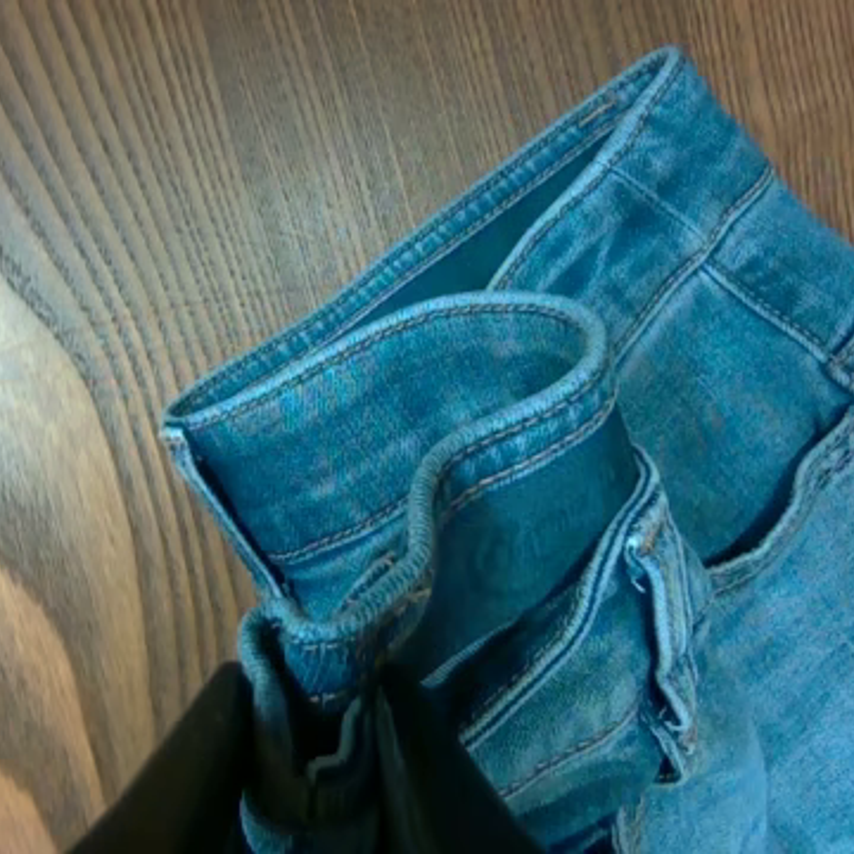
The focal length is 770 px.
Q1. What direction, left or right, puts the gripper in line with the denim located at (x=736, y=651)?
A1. Right

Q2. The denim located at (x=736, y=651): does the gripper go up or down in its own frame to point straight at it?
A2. Down

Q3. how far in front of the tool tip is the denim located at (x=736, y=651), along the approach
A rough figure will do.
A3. 8 centimetres

